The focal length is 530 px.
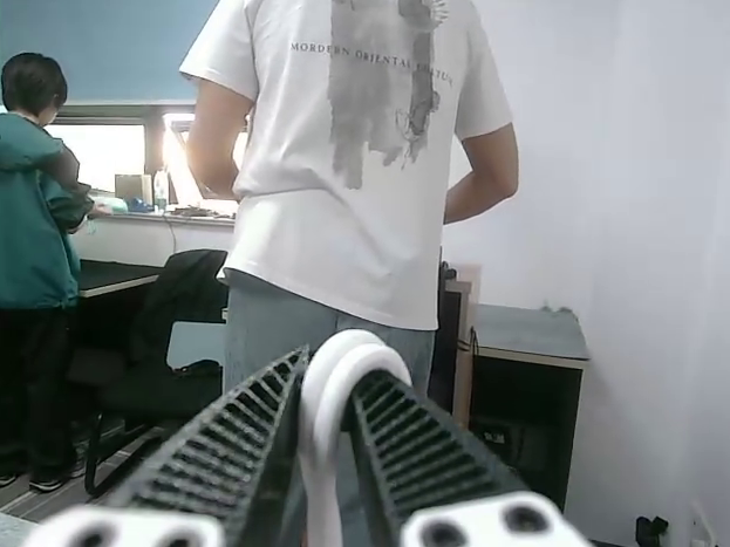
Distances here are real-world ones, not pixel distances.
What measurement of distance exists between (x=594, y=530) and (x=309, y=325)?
1.339 metres

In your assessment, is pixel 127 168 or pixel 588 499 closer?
pixel 588 499

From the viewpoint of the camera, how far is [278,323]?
718 millimetres

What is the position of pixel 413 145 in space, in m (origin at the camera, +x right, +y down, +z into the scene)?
(0.066, -0.176, 0.727)

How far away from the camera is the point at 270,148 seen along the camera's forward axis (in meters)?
0.701

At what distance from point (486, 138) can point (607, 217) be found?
848 mm

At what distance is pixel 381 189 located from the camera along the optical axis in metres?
0.718

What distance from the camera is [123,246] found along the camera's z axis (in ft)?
7.248

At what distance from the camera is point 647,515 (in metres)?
1.513

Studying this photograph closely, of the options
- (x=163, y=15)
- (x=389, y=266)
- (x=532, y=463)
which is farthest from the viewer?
(x=163, y=15)

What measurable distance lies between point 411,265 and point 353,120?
0.701ft

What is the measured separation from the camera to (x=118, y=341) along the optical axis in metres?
1.926

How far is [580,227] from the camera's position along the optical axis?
1575mm

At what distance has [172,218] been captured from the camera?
2119mm

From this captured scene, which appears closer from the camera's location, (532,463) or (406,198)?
(406,198)

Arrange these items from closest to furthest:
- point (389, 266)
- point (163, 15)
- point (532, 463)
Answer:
point (389, 266) < point (532, 463) < point (163, 15)

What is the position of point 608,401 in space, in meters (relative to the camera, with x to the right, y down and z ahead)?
(0.701, 0.367, 1.544)

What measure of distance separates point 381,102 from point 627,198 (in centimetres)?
106.7

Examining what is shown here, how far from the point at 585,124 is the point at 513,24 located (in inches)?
14.94

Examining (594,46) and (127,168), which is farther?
(127,168)

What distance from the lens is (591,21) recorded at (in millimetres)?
1522

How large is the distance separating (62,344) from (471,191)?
1400 millimetres

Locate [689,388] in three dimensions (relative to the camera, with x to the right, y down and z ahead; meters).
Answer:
(0.869, 0.307, 1.439)
